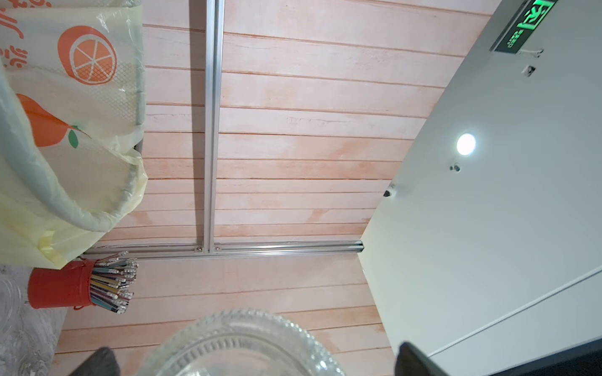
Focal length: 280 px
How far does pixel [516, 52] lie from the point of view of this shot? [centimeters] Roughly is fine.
166 centimeters.
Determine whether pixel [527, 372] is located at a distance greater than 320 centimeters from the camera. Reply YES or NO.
NO.
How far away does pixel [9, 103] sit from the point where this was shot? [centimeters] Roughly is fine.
8 centimeters.
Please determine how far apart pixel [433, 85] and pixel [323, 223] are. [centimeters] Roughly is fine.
49 centimeters.
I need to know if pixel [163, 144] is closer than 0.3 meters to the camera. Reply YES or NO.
NO.
